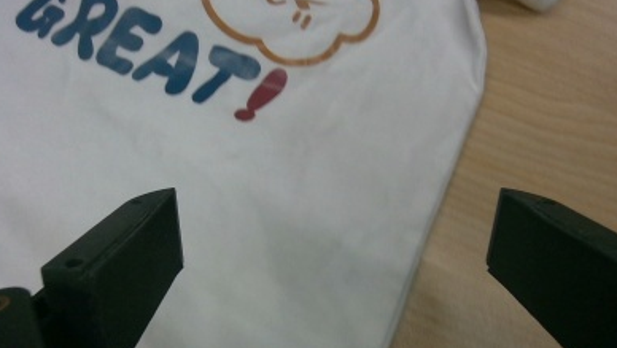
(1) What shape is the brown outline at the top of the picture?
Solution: It has a wavy, scalloped edge, like the bottom of a cloud.
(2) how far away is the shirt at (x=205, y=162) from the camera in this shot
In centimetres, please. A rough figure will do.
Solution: 15
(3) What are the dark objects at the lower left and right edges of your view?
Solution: Your gripper's fingers
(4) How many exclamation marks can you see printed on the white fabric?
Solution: Just one
